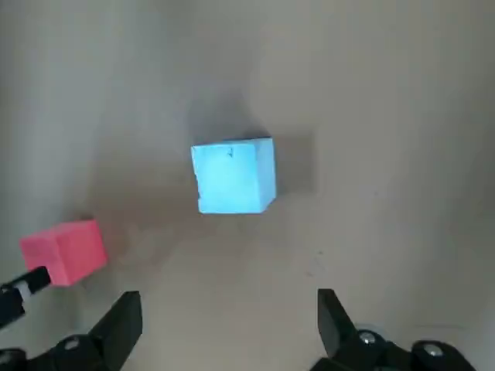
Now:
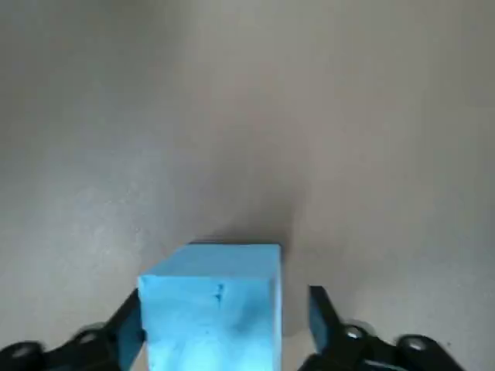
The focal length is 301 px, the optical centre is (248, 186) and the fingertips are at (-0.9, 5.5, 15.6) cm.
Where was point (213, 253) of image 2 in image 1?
[232, 142]
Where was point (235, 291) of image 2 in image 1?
[239, 151]
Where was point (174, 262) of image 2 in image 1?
[210, 144]
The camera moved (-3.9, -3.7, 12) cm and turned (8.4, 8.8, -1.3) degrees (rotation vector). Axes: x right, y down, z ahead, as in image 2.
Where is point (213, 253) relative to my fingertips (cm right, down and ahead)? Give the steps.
Same point in image 1: (232, 142)
Lens distortion: small
With the camera's turn undone = (232, 142) rotated by (-8.4, -8.8, 1.3) degrees = (186, 185)
Shift in y = 185 - 253 = -68 px
Pixels from centre = 185 - 186 = -1 px
Depth = (focal length * move down - pixels from centre * move ahead) / shift = (301 * (-3.7) - (-1) * 12) / (-68) = (-1113.7 - (-12)) / (-68) = -1101.7 / (-68) = 16.2 cm
Right of the camera = (x - centre x) * depth / focal length = (213 - 248) * 16.2 / 301 = -1.9 cm
Down from the camera = (y - centre y) * depth / focal length = (253 - 186) * 16.2 / 301 = 3.6 cm
Offset = (right, down, depth) - fingertips = (-1.9, 3.6, 16.2) - (-0.9, 5.5, 15.6) = (-1.0, -1.9, 0.6) cm
Between the fingers? maybe
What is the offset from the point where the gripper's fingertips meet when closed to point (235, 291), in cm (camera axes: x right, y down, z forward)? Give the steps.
Same point in image 1: (239, 151)
Lens distortion: small
With the camera's turn undone = (239, 151) rotated by (-8.4, -8.8, 1.3) degrees = (193, 194)
Shift in y = 194 - 291 = -97 px
Pixels from centre = 194 - 186 = 8 px
Depth = (focal length * move down - pixels from centre * move ahead) / shift = (301 * (-3.7) - 8 * 12) / (-97) = (-1113.7 - 96) / (-97) = -1209.7 / (-97) = 12.5 cm
Right of the camera = (x - centre x) * depth / focal length = (235 - 248) * 12.5 / 301 = -0.5 cm
Down from the camera = (y - centre y) * depth / focal length = (291 - 186) * 12.5 / 301 = 4.4 cm
Offset = (right, down, depth) - fingertips = (-0.5, 4.4, 12.5) - (-0.9, 5.5, 15.6) = (0.4, -1.1, -3.1) cm
Between the fingers? maybe
